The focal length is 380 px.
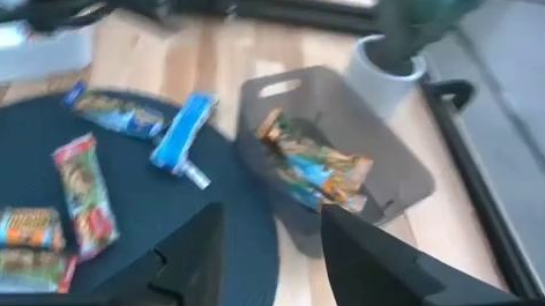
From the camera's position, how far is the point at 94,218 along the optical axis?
33.5 centimetres

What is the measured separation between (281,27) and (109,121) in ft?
1.151

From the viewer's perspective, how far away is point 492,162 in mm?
1950

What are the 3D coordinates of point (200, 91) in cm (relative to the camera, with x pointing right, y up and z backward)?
(-9.9, 8.3, -50.3)

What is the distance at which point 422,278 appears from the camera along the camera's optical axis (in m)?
0.066

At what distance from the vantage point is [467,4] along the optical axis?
40.0cm

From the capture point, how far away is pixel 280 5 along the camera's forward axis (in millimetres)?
660

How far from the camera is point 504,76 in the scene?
2.468 m

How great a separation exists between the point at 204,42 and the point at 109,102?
206 millimetres

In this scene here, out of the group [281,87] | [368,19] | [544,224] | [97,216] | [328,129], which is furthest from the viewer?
[544,224]

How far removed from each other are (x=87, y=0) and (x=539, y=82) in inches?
115.14

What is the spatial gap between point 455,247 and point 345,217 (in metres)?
0.411

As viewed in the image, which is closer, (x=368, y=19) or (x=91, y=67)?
(x=91, y=67)

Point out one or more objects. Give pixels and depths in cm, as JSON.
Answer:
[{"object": "grey bin", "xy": [353, 150], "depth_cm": 46.5}]

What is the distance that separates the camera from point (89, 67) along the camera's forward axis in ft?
1.577

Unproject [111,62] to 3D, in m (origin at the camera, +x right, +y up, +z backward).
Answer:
(-0.221, 0.123, -0.495)

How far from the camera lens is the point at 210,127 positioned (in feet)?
1.523

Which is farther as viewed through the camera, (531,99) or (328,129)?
(531,99)
